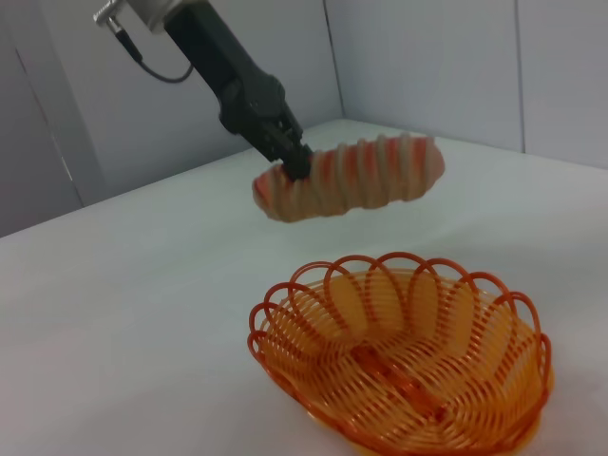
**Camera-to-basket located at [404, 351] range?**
~35.7 cm

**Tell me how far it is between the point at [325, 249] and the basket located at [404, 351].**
~18.6 cm

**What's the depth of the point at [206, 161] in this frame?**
~91.9 cm

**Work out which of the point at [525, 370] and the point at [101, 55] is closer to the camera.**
the point at [525, 370]

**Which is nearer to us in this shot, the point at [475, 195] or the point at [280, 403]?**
the point at [280, 403]

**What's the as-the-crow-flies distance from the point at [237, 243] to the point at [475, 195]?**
~24.1 cm

